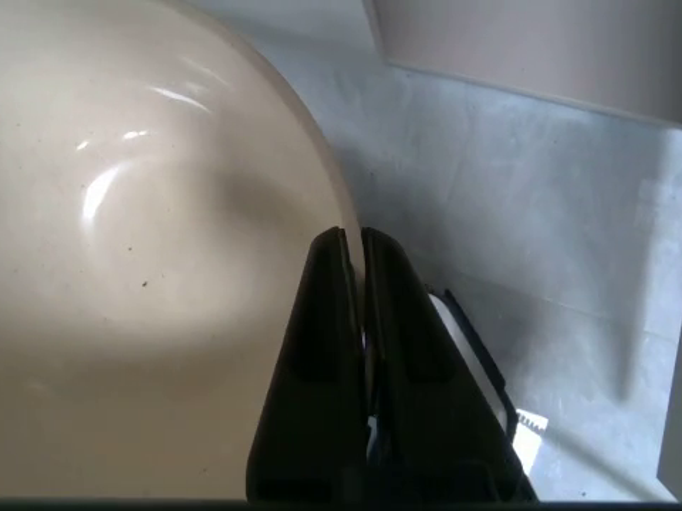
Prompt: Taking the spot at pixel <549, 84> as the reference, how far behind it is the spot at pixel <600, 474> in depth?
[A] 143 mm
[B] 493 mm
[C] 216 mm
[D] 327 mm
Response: A

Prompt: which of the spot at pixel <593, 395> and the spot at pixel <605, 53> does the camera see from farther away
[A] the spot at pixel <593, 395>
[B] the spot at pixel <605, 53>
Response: A

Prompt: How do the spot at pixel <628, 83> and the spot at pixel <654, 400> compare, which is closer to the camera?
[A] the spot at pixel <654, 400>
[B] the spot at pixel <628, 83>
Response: B

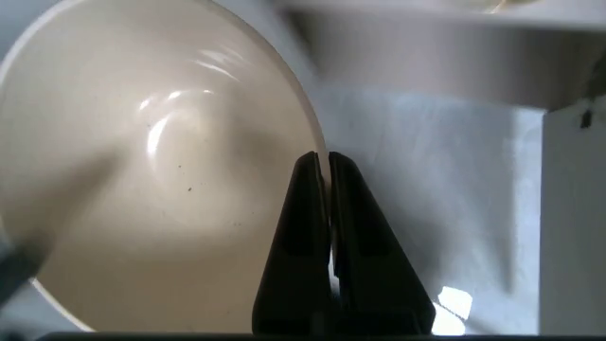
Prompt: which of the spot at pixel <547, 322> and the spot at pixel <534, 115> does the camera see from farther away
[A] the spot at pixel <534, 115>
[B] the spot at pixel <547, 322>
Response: A

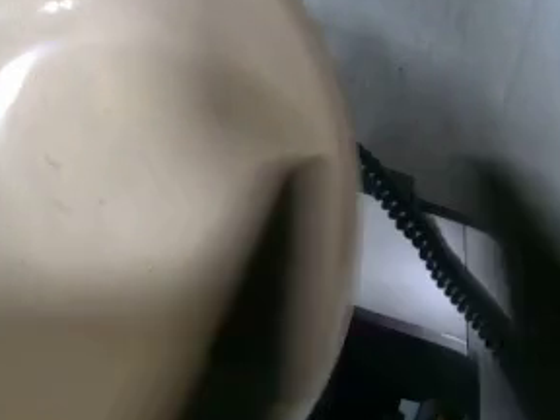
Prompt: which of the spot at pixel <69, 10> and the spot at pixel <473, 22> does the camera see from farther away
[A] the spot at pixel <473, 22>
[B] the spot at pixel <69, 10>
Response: A

